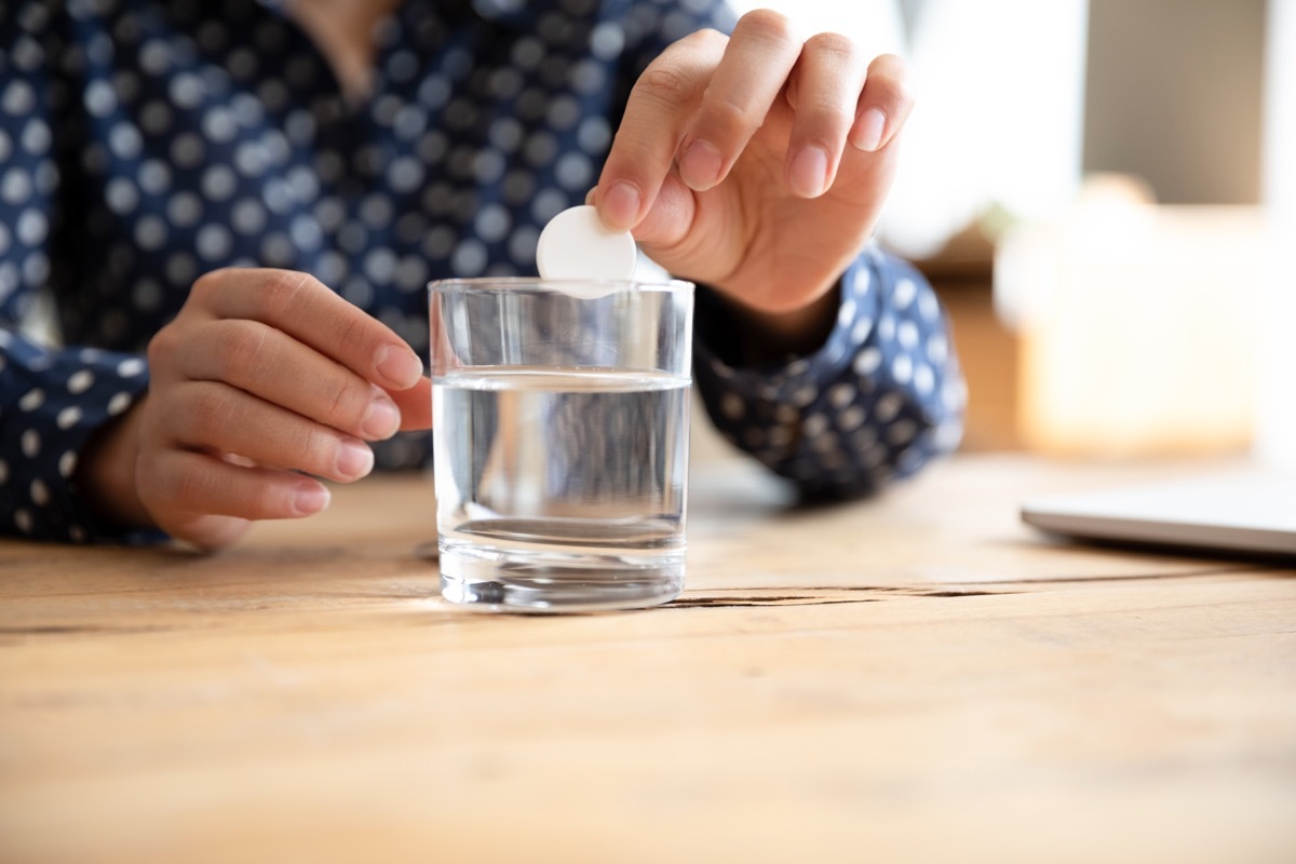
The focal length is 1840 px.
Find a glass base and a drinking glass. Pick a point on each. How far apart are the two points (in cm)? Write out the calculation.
Glass base: at (557, 579), depth ≈ 47.3 cm
Drinking glass: at (562, 442), depth ≈ 46.3 cm
Gap in the image plane ≈ 3.5 cm
Depth gap = 47.3 - 46.3 = 1.0 cm
Total distance = √(gap in the image plane² + depth gap²) = √(3.5² + 1.0²) = 3.6 cm
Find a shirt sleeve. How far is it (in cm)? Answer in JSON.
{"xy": [842, 387], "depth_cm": 70.9}
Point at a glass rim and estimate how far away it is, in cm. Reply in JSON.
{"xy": [555, 284], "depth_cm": 45.5}
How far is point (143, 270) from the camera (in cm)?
83.6
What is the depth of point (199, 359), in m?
0.53
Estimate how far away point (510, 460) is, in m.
0.47
